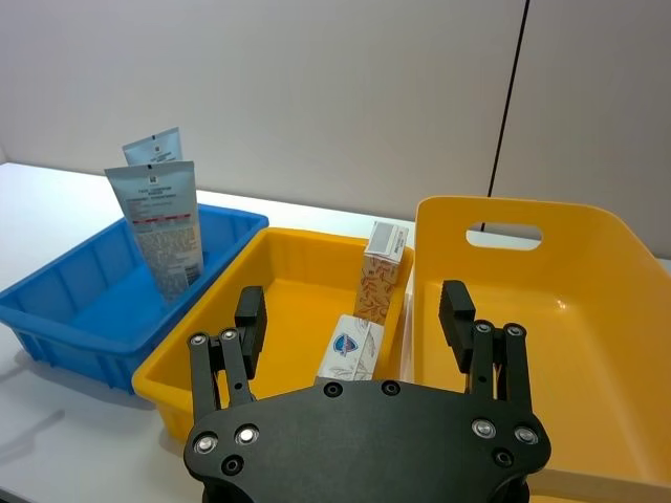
Estimate, in the real 3D scene, the distance from pixel (x=76, y=235) to pixel (x=511, y=83). A rough figure will do. Tell me briefly.

That's roughly 64cm.

distance pixel (x=501, y=204) and pixel (x=298, y=428)
A rough figure will do. Tell me briefly.

It comes to 35cm.

how far away is pixel (x=394, y=112) from the camera in this shot
A rough figure will do. Tell me briefly.

The depth is 54cm.

What's the as-the-crow-flies distance from pixel (x=394, y=112) to pixel (x=28, y=204)? A rough figure will do. Tell me briefly.

Somewhere around 63cm.

What's the depth to pixel (x=76, y=235)? A rough figure will do. Tell me briefly.

62cm.

Is pixel (x=28, y=204) out past 31cm from the camera?

yes

What's nearer the camera in this picture, pixel (x=511, y=83) or pixel (x=298, y=428)? Tell me briefly.

Pixel (x=298, y=428) is the nearer one.

Depth of pixel (x=501, y=204) from the viewer? A rough figure will do. Tell me briefly.

Roughly 41cm.

